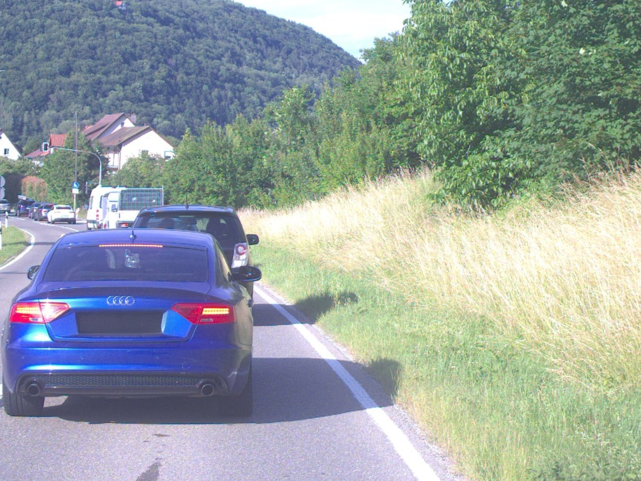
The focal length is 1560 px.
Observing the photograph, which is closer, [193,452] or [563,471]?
[563,471]

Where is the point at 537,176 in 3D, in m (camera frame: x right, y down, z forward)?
(4.94, -1.45, 35.51)

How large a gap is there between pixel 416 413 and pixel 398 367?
2663 millimetres

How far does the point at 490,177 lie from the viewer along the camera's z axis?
3525cm

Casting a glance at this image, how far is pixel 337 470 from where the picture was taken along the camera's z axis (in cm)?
925

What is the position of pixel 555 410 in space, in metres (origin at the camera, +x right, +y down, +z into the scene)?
(1.63, 1.17, 10.86)

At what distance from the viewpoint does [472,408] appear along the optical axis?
1121cm

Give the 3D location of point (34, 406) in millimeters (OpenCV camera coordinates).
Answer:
(-1995, 1149, 10882)

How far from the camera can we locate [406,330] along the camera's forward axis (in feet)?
57.4

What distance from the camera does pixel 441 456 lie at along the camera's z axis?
9942mm

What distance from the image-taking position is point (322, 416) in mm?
11861

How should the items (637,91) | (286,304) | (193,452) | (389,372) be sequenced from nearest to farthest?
1. (193,452)
2. (389,372)
3. (286,304)
4. (637,91)

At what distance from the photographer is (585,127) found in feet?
91.3

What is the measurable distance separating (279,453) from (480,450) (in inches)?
51.5

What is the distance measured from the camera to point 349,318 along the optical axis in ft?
67.1

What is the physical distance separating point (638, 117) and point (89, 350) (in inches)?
746

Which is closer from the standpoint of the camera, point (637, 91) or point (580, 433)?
point (580, 433)

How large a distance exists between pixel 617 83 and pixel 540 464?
69.0 feet

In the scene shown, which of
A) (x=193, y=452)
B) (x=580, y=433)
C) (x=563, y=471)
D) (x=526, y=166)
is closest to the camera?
(x=563, y=471)

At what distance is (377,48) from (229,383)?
200ft

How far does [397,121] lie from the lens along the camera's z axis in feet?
215

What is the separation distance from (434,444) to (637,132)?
59.3 feet

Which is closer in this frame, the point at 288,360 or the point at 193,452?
the point at 193,452
